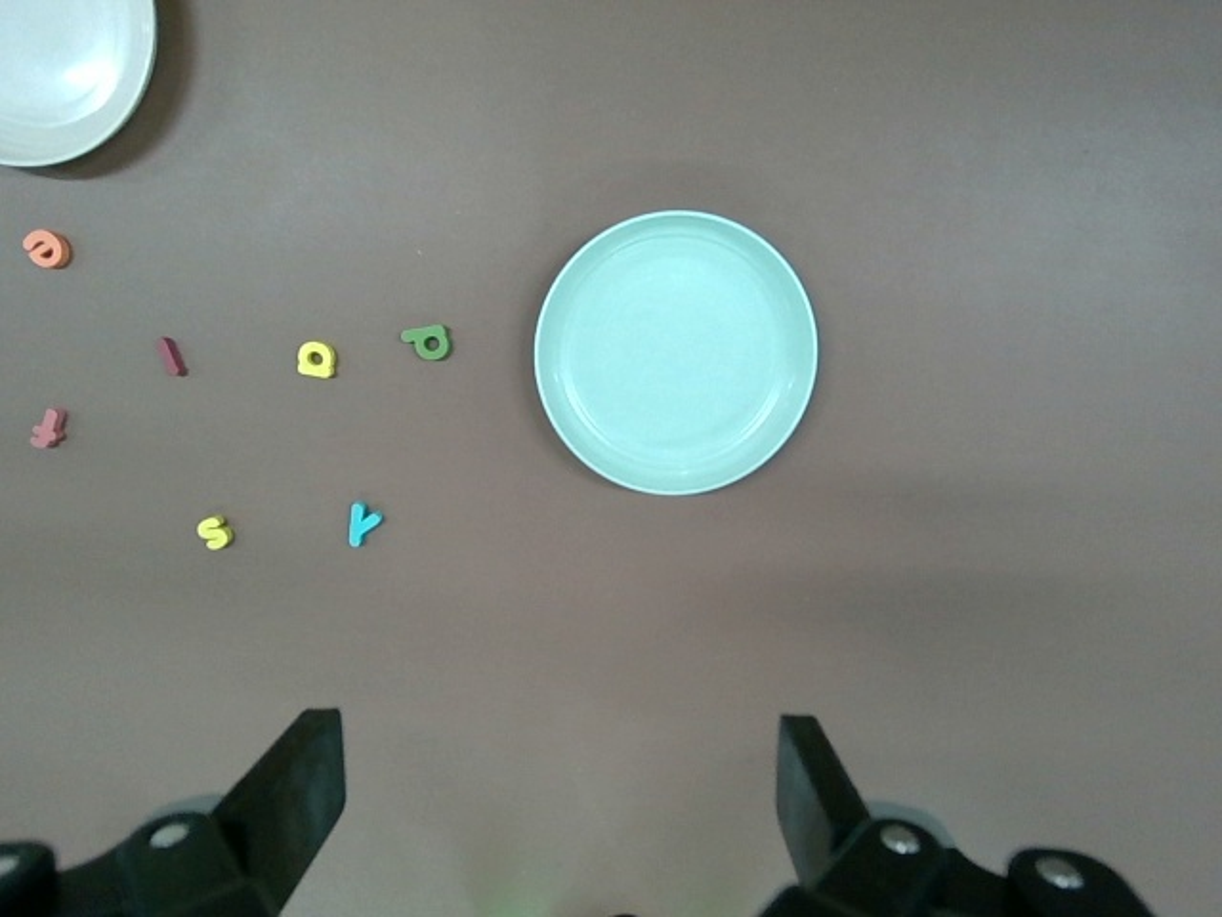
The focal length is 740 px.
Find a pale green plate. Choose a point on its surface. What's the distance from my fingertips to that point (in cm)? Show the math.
Where the fingertips would meet: at (567, 730), depth ≈ 16.4 cm
Pale green plate: at (676, 354), depth ≈ 54.0 cm
Ahead = object depth − fingertip depth = 54.0 − 16.4 = 37.6 cm
Right of the fingertips ≈ 5.5 cm
Down from the fingertips ≈ -13.8 cm
Total distance = √(ahead² + right² + down²) = √(37.6² + 5.5² + (-13.8)²) = 40.4 cm
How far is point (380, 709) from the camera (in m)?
0.611
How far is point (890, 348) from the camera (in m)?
0.541
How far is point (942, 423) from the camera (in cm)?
55.3
